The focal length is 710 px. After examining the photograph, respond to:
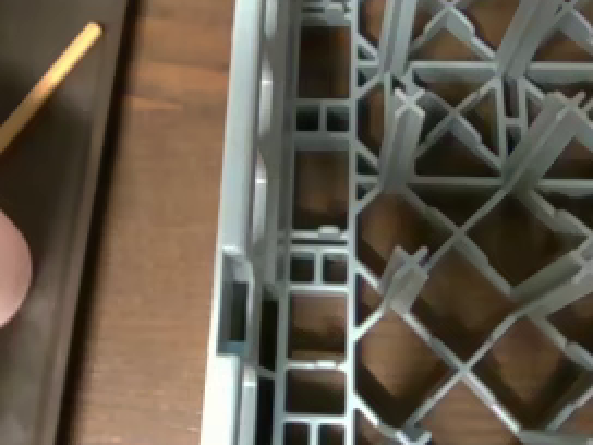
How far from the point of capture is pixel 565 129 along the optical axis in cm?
24.2

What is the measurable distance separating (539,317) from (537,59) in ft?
0.385

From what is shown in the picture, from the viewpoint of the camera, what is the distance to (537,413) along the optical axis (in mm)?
293

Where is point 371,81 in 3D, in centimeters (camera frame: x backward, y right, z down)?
(-31.5, 3.4, -6.4)

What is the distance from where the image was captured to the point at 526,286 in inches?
10.94

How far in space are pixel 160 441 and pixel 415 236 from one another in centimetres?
13.6

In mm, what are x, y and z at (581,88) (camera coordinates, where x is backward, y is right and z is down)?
(-317, 129, -61)

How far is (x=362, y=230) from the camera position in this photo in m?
0.309

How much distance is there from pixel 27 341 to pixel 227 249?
0.141 meters

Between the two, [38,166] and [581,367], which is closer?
[581,367]

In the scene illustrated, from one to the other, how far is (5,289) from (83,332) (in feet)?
0.136

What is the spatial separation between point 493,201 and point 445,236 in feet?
0.082

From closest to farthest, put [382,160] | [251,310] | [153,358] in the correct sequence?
[251,310], [382,160], [153,358]

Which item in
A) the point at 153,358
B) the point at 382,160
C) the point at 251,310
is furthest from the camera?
the point at 153,358

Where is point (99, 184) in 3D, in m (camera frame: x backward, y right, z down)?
(-0.329, -0.092, -0.018)

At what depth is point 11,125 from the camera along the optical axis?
331mm

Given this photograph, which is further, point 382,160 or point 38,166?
point 38,166

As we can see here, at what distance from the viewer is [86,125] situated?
33.3 cm

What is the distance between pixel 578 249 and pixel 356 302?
9.1cm

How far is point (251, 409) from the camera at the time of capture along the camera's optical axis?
0.228 m

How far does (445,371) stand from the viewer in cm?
29.7

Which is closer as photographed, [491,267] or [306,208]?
[491,267]

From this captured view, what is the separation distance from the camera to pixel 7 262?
0.283 m
